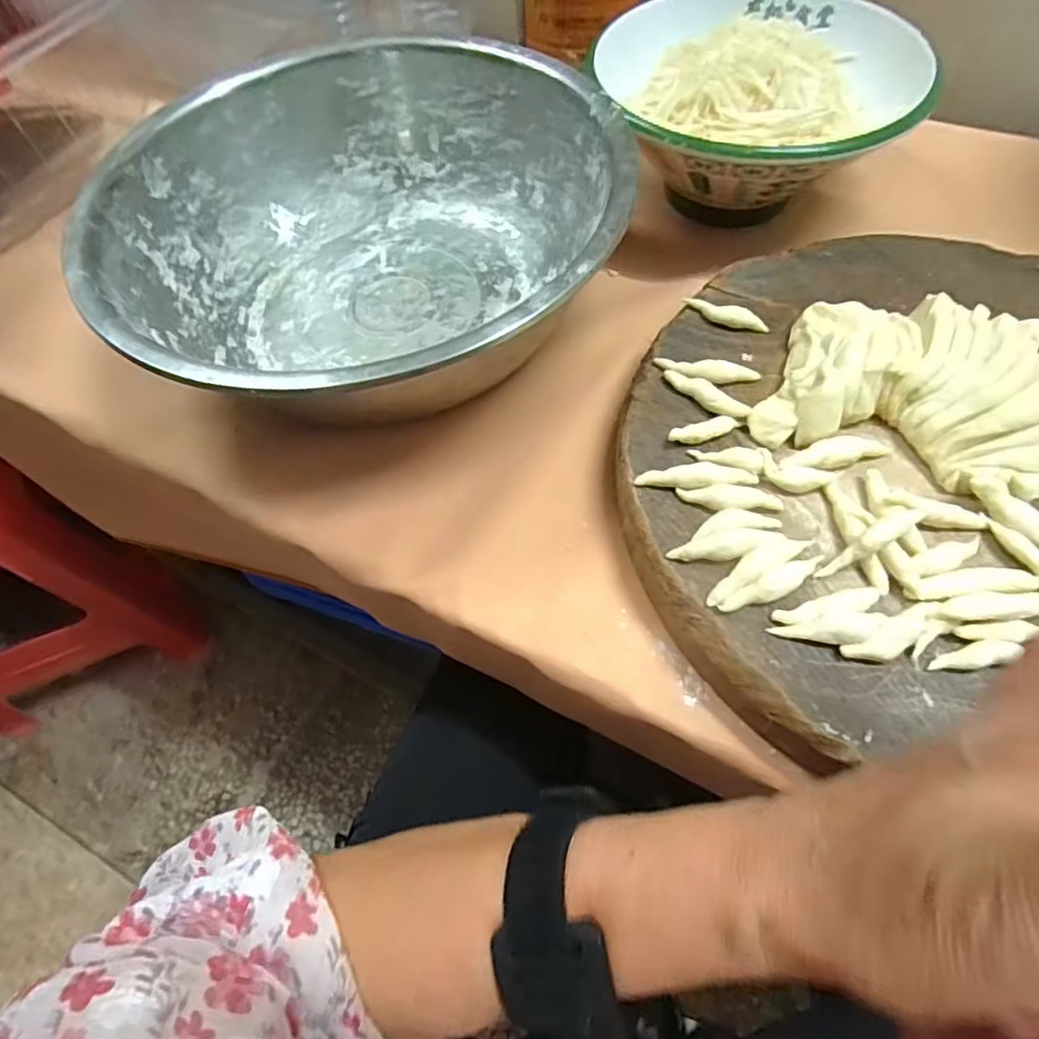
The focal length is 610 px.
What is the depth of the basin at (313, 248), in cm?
41.5
